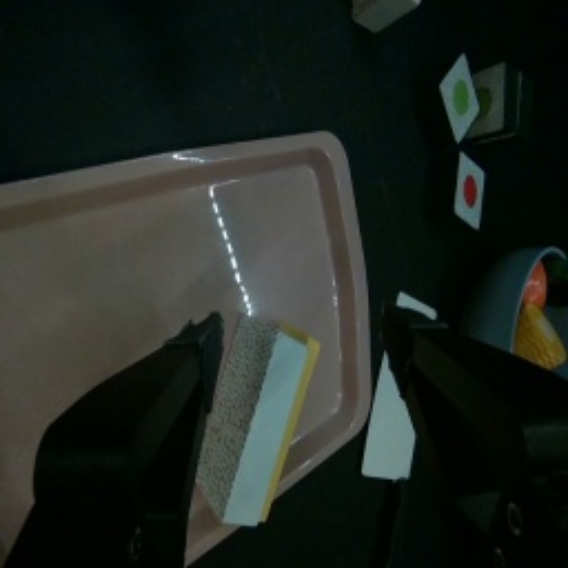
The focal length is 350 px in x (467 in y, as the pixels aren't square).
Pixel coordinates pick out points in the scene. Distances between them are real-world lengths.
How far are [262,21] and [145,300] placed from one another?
0.133 meters

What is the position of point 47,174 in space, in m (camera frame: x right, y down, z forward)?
(-0.100, -0.034, 0.145)

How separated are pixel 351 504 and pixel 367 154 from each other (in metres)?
0.194

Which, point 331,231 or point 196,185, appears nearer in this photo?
point 196,185

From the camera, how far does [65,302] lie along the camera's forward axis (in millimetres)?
153

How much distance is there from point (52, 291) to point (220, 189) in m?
0.087

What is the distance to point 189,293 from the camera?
7.20 inches

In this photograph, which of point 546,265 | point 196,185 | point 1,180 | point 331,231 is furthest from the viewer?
point 546,265

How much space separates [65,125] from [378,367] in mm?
225

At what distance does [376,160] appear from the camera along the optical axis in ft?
0.817

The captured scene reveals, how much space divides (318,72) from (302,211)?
0.219 feet

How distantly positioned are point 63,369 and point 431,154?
0.274 meters

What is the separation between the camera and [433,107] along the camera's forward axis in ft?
0.918

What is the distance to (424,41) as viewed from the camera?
27.3 centimetres

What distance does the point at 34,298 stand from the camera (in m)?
0.147

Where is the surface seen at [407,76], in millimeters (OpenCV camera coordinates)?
(92, -117, 263)

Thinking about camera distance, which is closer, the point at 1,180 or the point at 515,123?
the point at 1,180

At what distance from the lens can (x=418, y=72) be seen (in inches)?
10.61

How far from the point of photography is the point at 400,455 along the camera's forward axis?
0.288 metres

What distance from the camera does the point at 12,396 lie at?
0.472 ft

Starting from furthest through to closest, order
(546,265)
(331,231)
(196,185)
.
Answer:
(546,265)
(331,231)
(196,185)

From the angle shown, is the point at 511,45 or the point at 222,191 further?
the point at 511,45

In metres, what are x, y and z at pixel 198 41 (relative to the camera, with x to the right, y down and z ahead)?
(-0.044, -0.092, 0.176)
